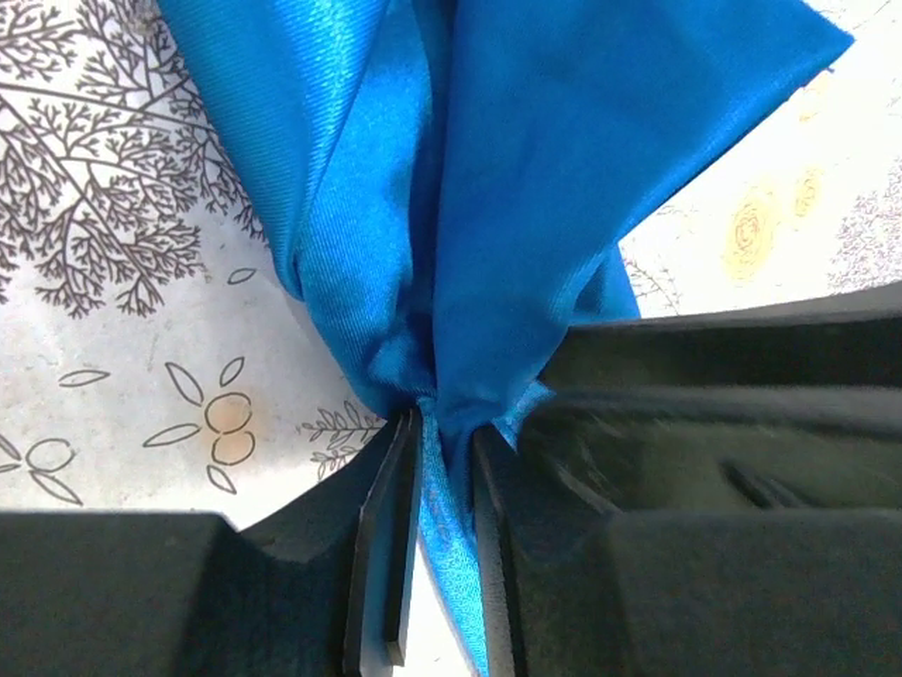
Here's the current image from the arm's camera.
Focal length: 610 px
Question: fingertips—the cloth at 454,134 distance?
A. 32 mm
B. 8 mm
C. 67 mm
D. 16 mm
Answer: C. 67 mm

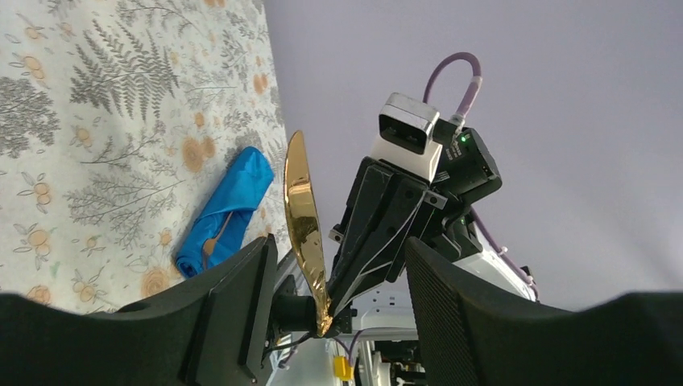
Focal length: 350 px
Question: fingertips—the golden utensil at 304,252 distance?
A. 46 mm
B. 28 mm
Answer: B. 28 mm

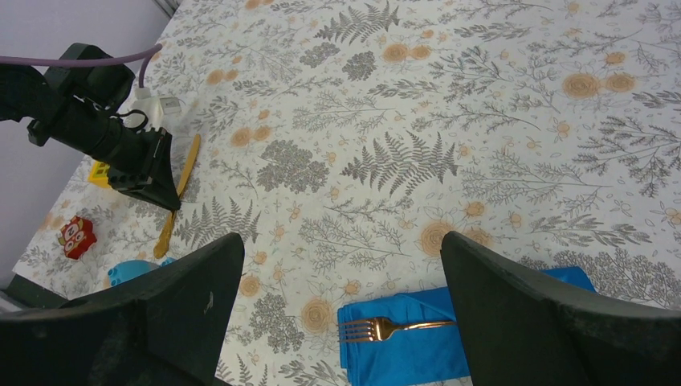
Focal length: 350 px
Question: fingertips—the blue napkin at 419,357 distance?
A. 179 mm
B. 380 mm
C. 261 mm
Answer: C. 261 mm

